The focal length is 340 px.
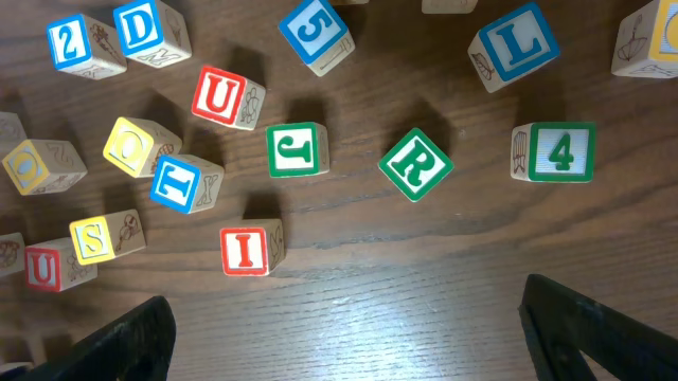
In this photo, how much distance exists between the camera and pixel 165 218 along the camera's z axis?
0.251m

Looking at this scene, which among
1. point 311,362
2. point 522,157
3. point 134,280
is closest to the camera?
point 522,157

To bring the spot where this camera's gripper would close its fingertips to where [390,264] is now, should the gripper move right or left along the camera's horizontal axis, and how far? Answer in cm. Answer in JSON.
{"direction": "right", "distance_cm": 3.6}

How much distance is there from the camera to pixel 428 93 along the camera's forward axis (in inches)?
8.24

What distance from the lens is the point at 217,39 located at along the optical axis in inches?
9.11

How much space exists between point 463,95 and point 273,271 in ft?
0.551

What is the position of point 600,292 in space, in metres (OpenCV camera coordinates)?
(0.156, 0.061, 0.201)

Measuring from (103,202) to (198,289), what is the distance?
0.100 m

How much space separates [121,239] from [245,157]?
103mm

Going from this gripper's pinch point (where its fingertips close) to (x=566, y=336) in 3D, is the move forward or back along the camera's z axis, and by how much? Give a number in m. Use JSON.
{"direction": "back", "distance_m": 0.018}

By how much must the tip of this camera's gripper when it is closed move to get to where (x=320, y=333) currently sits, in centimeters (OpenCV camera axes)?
(-1.0, 6.5, 14.1)

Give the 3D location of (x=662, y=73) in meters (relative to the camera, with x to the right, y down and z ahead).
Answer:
(0.171, -0.060, 0.178)

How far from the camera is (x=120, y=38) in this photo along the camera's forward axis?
21.2 centimetres

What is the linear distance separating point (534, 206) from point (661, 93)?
0.089 metres

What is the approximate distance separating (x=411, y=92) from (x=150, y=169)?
0.176m

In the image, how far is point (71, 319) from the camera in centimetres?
27.5

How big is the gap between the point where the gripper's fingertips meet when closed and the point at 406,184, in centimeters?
10.6

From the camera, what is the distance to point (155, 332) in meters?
0.087

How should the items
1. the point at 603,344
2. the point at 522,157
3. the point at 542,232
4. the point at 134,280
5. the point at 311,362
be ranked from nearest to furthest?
the point at 603,344, the point at 522,157, the point at 542,232, the point at 311,362, the point at 134,280

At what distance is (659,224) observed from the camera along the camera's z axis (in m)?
0.192

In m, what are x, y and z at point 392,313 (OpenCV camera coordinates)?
(0.037, 0.082, 0.225)

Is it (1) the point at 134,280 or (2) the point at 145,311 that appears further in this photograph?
(1) the point at 134,280

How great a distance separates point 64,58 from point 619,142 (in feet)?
1.125

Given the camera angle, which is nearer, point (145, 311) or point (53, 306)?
point (145, 311)

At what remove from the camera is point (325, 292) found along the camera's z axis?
0.763 feet

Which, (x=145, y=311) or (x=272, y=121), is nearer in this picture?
(x=145, y=311)

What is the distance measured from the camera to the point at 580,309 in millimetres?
72
